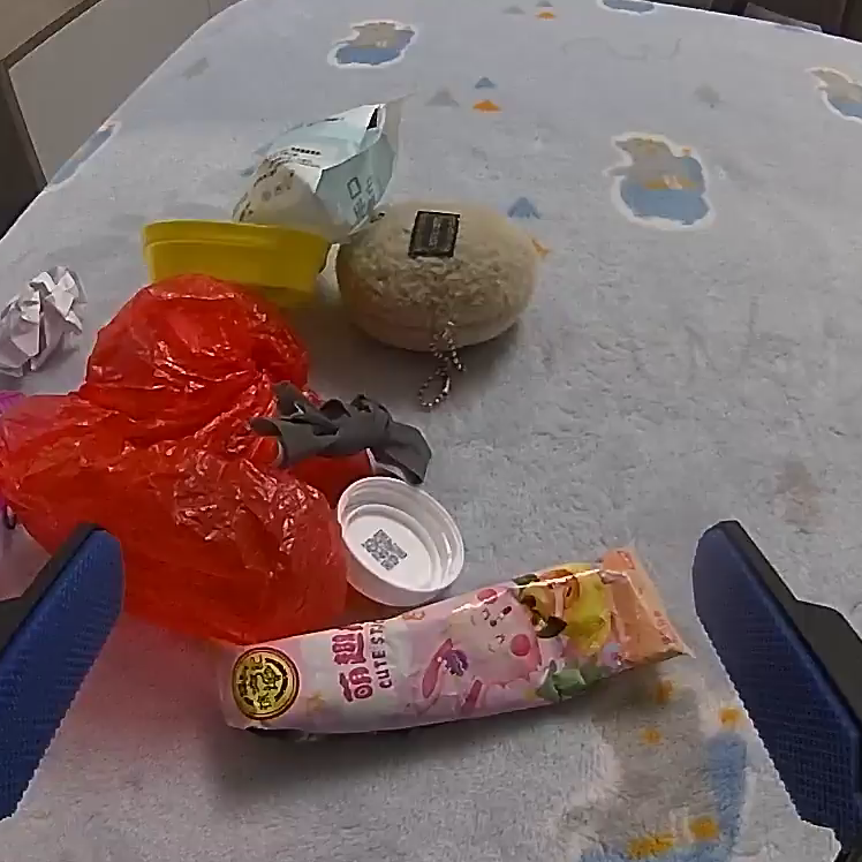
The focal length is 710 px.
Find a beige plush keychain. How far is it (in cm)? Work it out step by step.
Location: (436, 273)
Edge pixels: (376, 339), (497, 211)
Size in the image = sqrt((497 - 376)**2 + (339 - 211)**2) = 176 px
Actual size ~ 6.6 cm
Depth = focal length * actual size / size in the image = 710 * 6.6 / 176 = 26.6 cm
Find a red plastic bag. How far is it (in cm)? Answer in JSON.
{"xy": [184, 463], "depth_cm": 17.0}
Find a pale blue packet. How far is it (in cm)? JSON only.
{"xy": [332, 165], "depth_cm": 22.9}
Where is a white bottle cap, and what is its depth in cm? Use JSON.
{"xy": [401, 537], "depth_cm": 21.3}
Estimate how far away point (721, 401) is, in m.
0.250
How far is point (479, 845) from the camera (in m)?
0.152
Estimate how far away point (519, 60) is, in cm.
45.1
